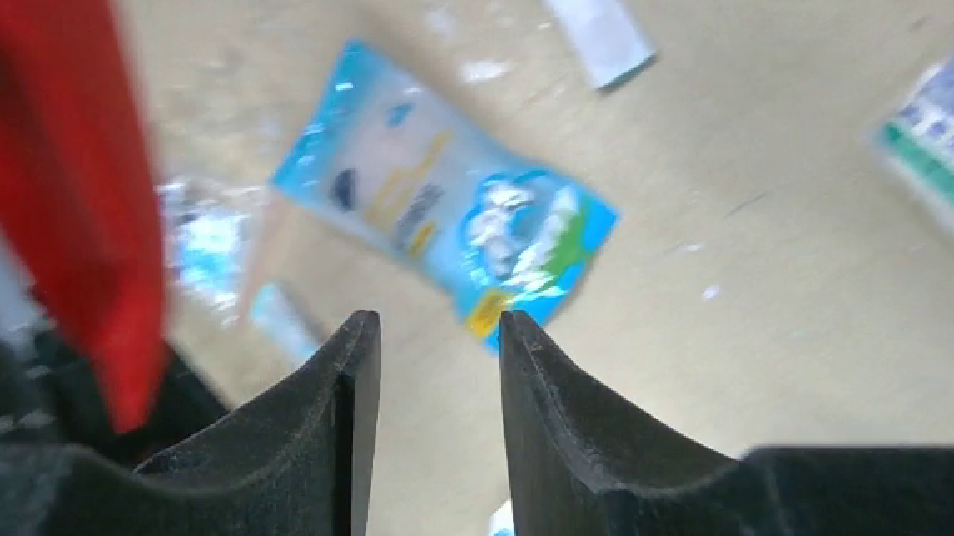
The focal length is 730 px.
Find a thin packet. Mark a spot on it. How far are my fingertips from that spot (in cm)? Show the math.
Where the fingertips would meet: at (438, 323), depth ≈ 15.0 cm
Thin packet: at (395, 170), depth ≈ 37.3 cm
Ahead = object depth − fingertip depth = 37.3 − 15.0 = 22.3 cm
Right of the fingertips ≈ -2.5 cm
Down from the fingertips ≈ -5.6 cm
Distance = √(ahead² + right² + down²) = √(22.3² + (-2.5)² + (-5.6)²) = 23.1 cm
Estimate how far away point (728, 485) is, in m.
0.039
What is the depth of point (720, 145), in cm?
32.1
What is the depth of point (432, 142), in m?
0.367
